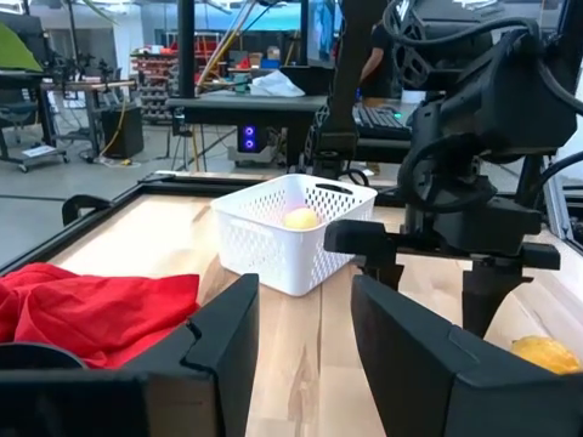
The point at (224, 95) lies at roughly 47.1 inches from the camera.
The point at (269, 123) lies at roughly 42.5 inches from the camera.
The point at (307, 353) lies at roughly 14.1 inches from the camera.
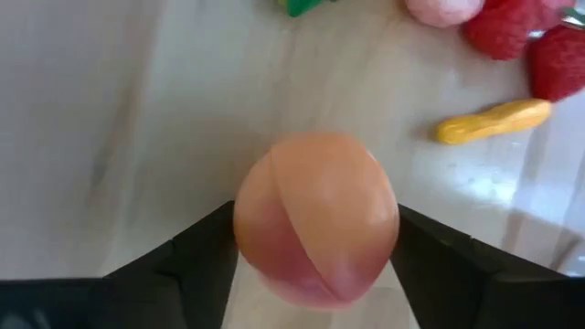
The point at (537, 20) lies at roughly 4.7 inches from the camera.
The point at (504, 270) lies at roughly 2.4 inches from the camera.
The point at (461, 220) lies at roughly 5.5 inches from the camera.
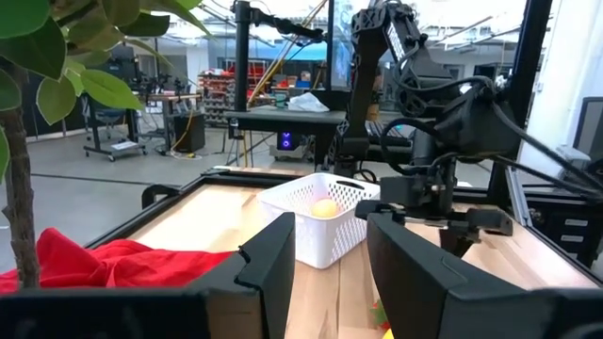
The point at (372, 54) lies at roughly 23.4 inches from the camera.
The point at (524, 219) lies at roughly 24.2 inches from the camera.
The point at (252, 312) lies at roughly 2.0 inches from the camera.
